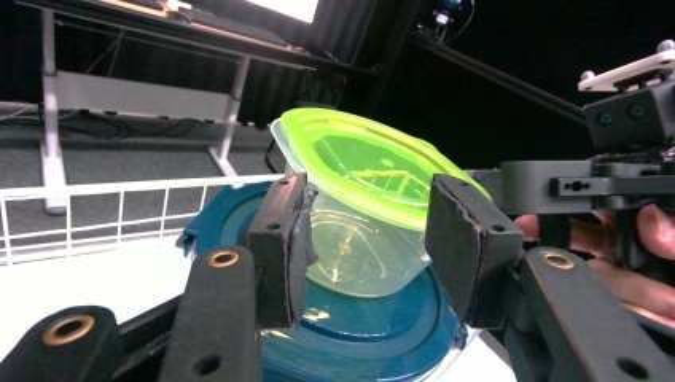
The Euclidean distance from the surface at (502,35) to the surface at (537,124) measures 36 cm.
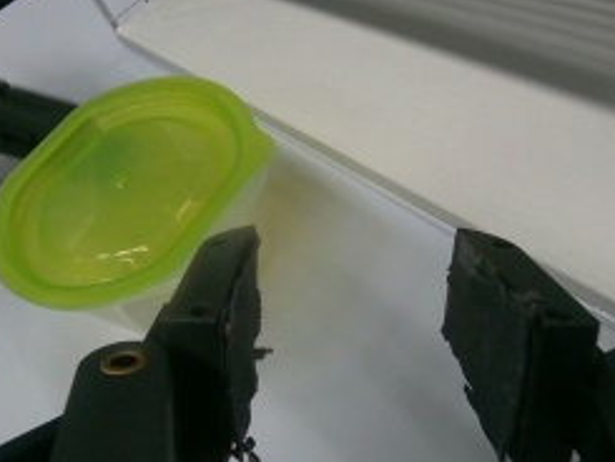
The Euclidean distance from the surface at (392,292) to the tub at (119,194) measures 11 cm.
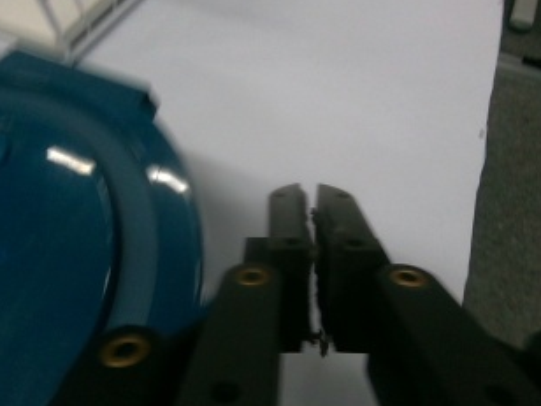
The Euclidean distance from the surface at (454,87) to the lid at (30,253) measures 22 cm.
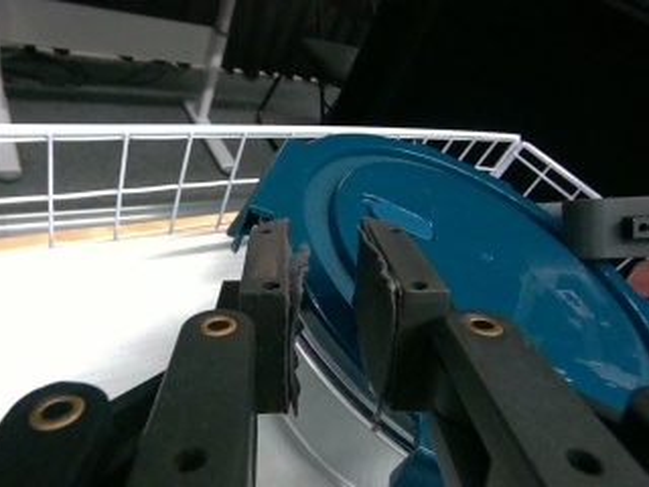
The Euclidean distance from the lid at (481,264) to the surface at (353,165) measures 6 cm.
